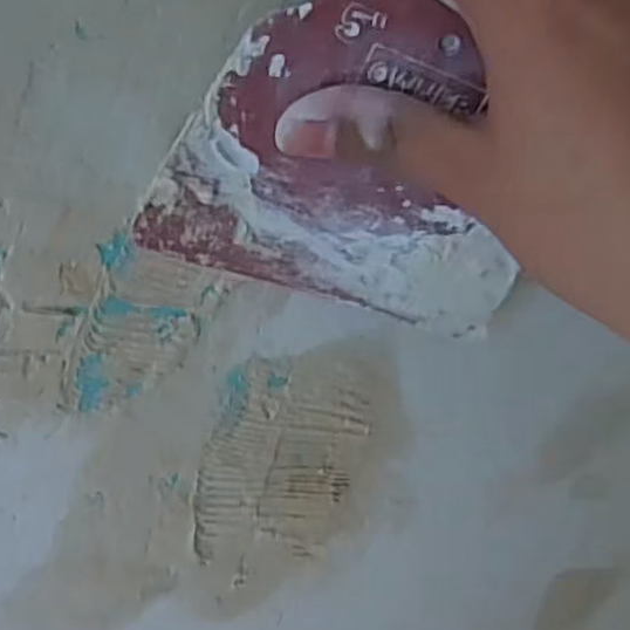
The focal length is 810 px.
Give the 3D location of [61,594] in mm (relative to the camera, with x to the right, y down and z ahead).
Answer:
(-88, 97, 282)

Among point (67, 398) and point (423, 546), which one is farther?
point (423, 546)

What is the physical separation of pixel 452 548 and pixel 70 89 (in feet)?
0.847

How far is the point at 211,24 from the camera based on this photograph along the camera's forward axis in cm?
22.9

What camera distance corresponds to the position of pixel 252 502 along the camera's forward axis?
1.002 feet

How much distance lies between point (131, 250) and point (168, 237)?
0.012 m

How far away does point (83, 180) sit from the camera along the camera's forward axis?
230mm

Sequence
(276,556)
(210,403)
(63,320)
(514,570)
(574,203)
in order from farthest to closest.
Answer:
(514,570) > (276,556) > (210,403) > (63,320) > (574,203)

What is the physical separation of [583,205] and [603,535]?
0.262 m

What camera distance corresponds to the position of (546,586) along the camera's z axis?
15.86 inches

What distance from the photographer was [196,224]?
24.8 centimetres

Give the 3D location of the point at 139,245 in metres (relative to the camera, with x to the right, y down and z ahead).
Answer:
(-0.054, -0.021, 0.245)

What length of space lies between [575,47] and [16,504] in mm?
213

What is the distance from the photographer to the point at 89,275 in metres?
0.243

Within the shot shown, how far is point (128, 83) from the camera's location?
224 mm

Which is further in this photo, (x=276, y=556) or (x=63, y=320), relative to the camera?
(x=276, y=556)

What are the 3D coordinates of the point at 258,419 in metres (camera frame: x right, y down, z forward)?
(-0.021, 0.037, 0.292)

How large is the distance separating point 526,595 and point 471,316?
183 mm

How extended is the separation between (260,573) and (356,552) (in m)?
0.043

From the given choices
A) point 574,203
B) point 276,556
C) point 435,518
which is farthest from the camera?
point 435,518

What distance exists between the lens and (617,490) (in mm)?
391

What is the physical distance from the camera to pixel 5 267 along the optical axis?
9.07 inches

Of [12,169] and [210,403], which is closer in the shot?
[12,169]
